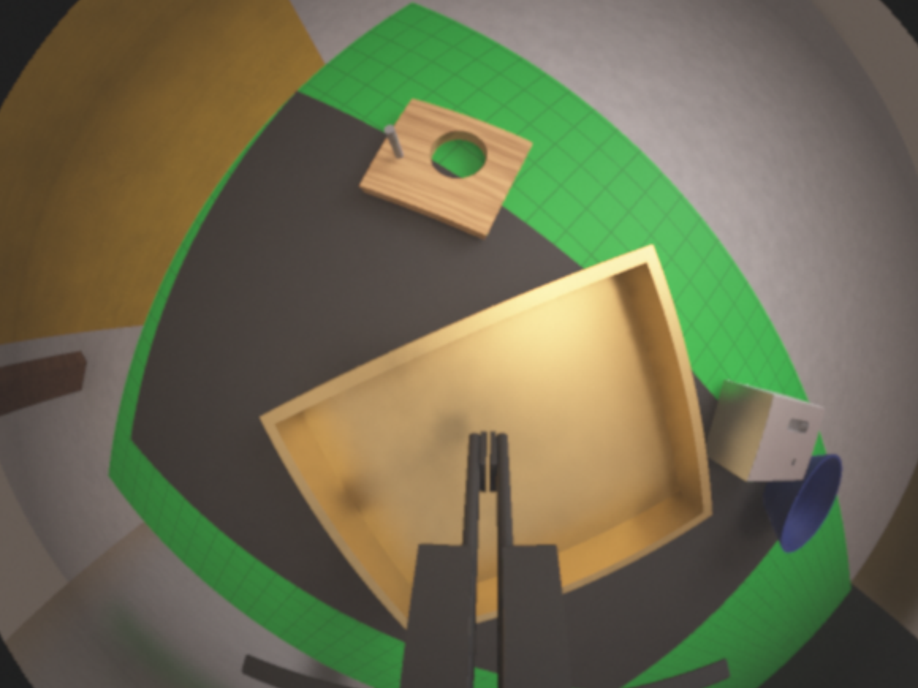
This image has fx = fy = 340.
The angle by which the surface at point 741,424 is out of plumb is 0°.
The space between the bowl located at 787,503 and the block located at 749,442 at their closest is 1 centimetre.
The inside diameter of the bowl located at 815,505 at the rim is 9 centimetres.
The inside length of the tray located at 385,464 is 20 centimetres.
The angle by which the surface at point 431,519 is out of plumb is 90°.
